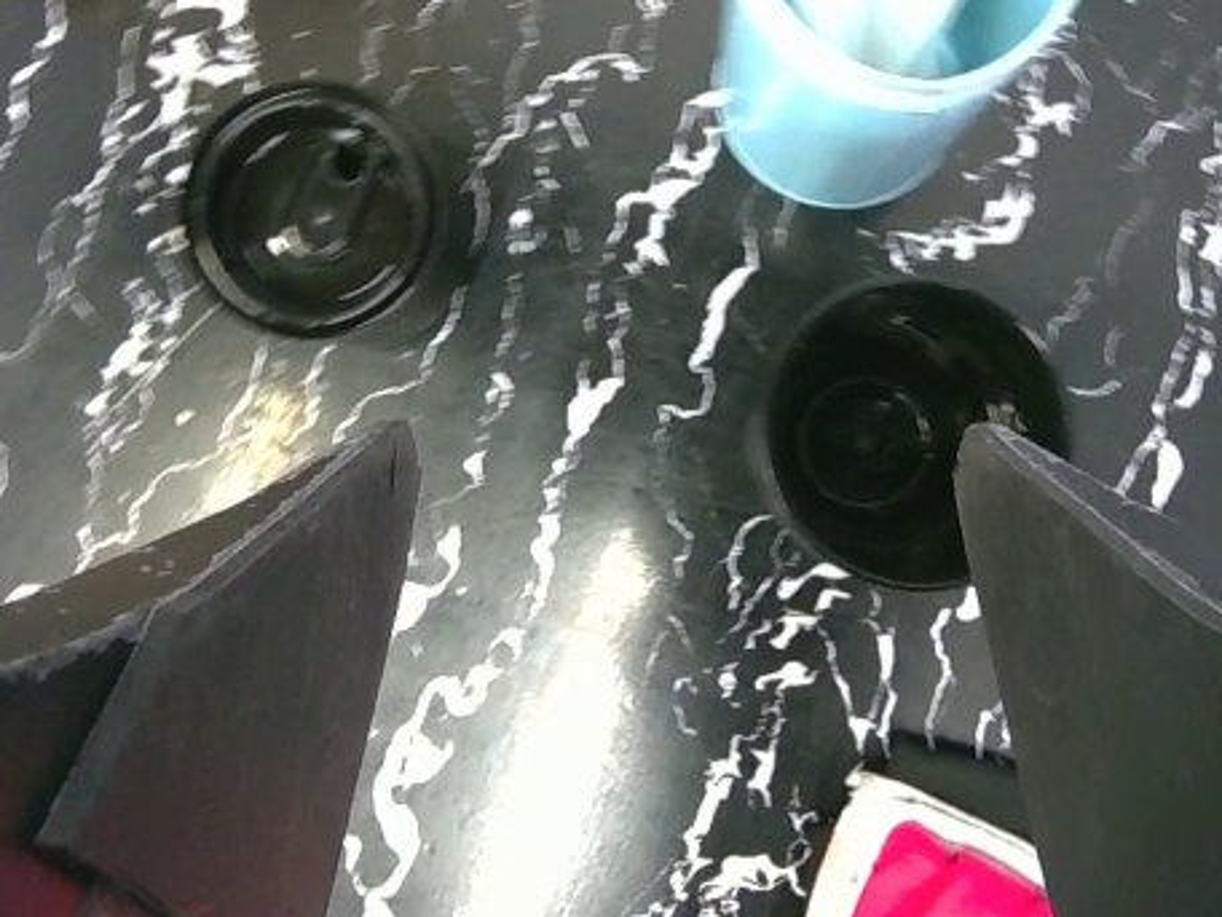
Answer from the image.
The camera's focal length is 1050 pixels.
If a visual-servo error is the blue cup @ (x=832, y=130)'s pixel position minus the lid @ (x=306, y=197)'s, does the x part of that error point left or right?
Right.
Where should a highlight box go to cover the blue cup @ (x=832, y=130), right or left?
Right.
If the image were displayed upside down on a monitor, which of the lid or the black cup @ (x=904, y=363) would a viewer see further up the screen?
The black cup.
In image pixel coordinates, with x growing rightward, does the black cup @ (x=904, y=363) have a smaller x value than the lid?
No.
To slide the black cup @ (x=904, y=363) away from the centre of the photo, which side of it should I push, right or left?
Left.
